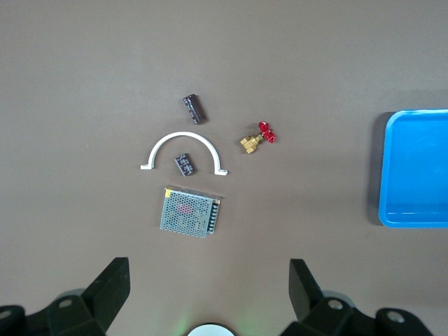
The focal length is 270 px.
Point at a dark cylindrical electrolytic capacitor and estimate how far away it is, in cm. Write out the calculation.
Location: (192, 101)
Edge pixels: (189, 96), (201, 122)
Apparent size = sqrt((201 - 189)**2 + (122 - 96)**2) = 29 px
Physical size ~ 6.2 cm
Distance from the camera = focal length * physical size / apparent size = 270 * 6.2 / 29 = 57.7 cm
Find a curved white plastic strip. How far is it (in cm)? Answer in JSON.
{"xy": [218, 171], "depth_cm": 61.7}
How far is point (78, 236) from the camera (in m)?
0.689
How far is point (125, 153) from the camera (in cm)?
64.6
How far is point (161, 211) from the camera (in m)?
0.667
